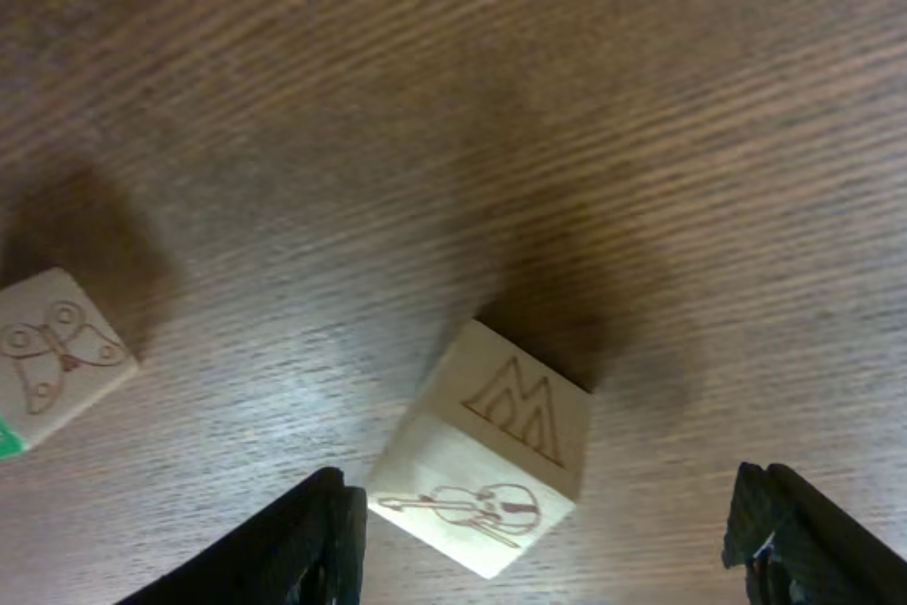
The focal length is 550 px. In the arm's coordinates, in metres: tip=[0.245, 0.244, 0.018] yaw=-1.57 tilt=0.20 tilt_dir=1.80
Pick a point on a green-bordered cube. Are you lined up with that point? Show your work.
Green-bordered cube: pixel (57, 355)
Going straight down, the gripper lands at: (516, 500)
Offset right in the picture ≈ -0.107 m
Offset up in the picture ≈ 0.008 m
Picture right, in the arm's axes = (cos(yaw), sin(yaw)) = (cos(-1.57), sin(-1.57)) = (0.001, -1.000)
Picture up, in the arm's axes = (-sin(yaw), cos(yaw)) = (1.000, 0.001)
Move = offset right * picture right + offset up * picture up = -0.107 * (0.001, -1.000) + 0.008 * (1.000, 0.001) = (0.008, 0.107) m
New position = tip + move = (0.245, 0.244) + (0.008, 0.107) = (0.253, 0.351) m
Distance to move = sqrt(0.008^2 + 0.107^2) = 0.107 m
Lined up (within 0.02 m)? 0.107 >= 0.02, so no
